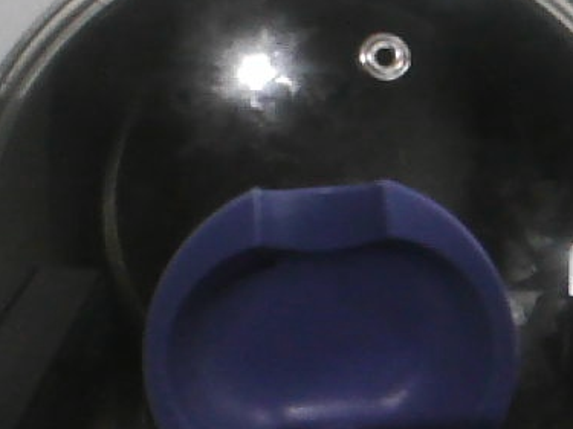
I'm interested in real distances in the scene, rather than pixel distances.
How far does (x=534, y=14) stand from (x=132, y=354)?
13.0cm

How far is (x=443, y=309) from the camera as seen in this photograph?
124 millimetres

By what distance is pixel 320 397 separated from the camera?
0.128 metres

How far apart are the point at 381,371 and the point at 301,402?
0.014 metres

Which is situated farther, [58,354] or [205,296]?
[205,296]

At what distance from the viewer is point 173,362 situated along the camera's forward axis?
124 millimetres

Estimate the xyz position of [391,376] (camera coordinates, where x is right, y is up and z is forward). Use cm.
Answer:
(1.8, -2.7, 12.7)

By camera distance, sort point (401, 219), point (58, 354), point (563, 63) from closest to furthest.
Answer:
1. point (58, 354)
2. point (401, 219)
3. point (563, 63)

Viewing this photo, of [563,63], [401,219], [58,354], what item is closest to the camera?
[58,354]

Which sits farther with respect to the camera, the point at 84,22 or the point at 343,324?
the point at 84,22

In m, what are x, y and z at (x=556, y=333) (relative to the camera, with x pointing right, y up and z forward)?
(0.041, -0.018, 0.113)

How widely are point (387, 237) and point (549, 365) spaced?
0.264ft

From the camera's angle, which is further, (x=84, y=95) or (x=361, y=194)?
(x=84, y=95)

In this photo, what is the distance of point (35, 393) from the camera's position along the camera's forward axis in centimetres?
8.6

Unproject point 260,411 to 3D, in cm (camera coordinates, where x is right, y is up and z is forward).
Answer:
(-0.4, -3.3, 12.8)

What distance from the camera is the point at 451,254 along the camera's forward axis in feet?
0.397

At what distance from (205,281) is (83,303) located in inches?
1.01

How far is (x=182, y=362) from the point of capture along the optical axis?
125 mm

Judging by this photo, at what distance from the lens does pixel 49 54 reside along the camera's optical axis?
0.549 ft

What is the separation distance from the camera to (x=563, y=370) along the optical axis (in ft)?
0.343

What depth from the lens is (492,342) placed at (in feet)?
0.404

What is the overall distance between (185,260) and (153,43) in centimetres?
7.5

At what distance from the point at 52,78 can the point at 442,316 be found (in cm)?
10.2
